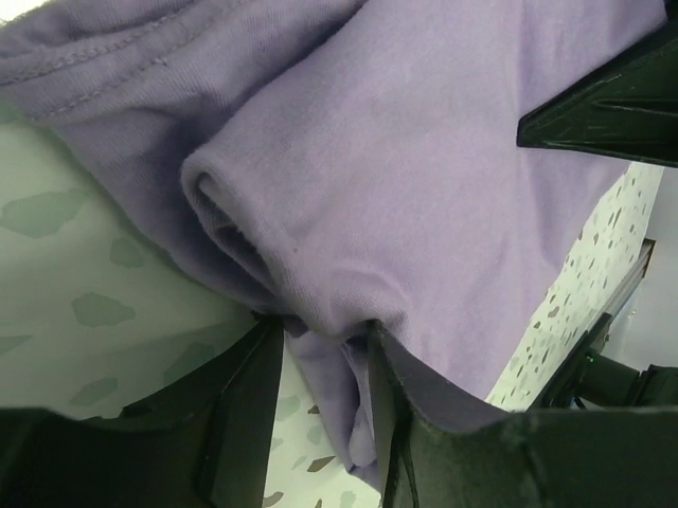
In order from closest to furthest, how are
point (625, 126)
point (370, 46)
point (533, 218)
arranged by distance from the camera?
point (370, 46) → point (625, 126) → point (533, 218)

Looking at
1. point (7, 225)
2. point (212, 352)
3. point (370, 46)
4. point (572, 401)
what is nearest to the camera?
point (7, 225)

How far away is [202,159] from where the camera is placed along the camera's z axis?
0.091 m

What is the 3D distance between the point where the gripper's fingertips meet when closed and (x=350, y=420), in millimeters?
64

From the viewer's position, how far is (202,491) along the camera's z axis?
0.210 feet

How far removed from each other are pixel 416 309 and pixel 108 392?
11.0 cm

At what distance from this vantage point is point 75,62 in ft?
0.261

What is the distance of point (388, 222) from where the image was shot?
14.4 centimetres

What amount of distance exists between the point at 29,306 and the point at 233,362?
0.049m

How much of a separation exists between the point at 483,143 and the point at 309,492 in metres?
0.185

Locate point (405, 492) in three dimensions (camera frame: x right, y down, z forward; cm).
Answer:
(0.9, 3.8, 6.5)

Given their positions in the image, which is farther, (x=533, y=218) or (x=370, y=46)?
(x=533, y=218)

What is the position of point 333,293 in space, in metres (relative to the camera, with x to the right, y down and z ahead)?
(-0.004, 0.011, 0.126)

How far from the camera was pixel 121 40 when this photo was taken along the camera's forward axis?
8.4 centimetres

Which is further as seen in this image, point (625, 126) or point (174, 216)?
point (625, 126)

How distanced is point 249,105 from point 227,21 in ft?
0.063

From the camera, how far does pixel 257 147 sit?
9.8 cm

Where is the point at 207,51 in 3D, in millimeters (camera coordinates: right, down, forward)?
(-32, -47, 93)

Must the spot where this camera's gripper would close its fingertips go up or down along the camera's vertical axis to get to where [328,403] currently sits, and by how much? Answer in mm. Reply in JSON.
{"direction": "down", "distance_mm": 39}

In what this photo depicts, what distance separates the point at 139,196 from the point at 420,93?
0.304 feet

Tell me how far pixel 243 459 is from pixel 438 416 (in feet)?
0.154

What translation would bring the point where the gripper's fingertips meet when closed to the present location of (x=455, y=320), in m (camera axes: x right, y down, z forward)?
(0.060, 0.005, 0.047)

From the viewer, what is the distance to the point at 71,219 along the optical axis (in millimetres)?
96

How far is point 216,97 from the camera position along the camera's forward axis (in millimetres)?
98

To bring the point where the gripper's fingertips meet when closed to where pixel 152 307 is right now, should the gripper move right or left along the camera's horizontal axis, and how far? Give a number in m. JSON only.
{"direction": "left", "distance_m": 0.047}

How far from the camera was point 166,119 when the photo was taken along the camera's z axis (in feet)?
0.312

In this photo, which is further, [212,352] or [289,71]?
[212,352]
